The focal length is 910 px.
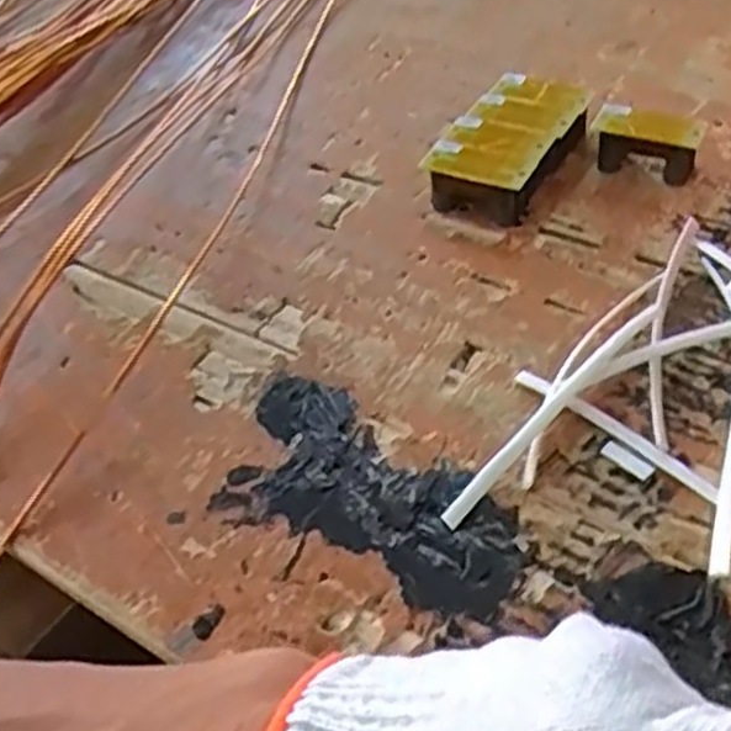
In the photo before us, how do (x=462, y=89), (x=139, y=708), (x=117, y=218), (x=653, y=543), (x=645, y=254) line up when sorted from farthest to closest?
(x=462, y=89) > (x=117, y=218) > (x=645, y=254) > (x=653, y=543) > (x=139, y=708)

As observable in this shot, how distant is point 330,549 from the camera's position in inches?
17.19

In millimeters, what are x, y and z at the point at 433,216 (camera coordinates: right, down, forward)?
(46, -101, 610)

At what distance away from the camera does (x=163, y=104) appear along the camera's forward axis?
0.764 m

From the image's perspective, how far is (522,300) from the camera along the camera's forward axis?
54.3cm

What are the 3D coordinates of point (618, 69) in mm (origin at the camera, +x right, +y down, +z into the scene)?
(207, -242, 730)

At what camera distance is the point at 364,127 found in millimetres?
707

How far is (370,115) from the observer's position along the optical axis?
72.2 cm

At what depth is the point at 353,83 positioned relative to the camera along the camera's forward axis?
76.4cm

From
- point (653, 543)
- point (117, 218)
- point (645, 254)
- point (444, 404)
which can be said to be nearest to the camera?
point (653, 543)

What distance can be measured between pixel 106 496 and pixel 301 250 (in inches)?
8.23

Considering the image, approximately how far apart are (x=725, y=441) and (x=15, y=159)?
58.7 cm

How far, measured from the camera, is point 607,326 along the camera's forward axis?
19.84 inches

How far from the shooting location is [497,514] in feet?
1.430

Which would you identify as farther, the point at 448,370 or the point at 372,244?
the point at 372,244

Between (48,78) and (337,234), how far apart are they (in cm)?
34.9

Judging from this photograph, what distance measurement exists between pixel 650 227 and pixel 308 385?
244 millimetres

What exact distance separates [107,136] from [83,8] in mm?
294

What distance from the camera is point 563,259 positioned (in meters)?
0.563

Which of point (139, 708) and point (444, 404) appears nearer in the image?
point (139, 708)

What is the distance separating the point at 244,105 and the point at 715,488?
1.640 ft

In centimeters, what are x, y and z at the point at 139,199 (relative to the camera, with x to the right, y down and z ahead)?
(-16.0, -11.8, 64.5)
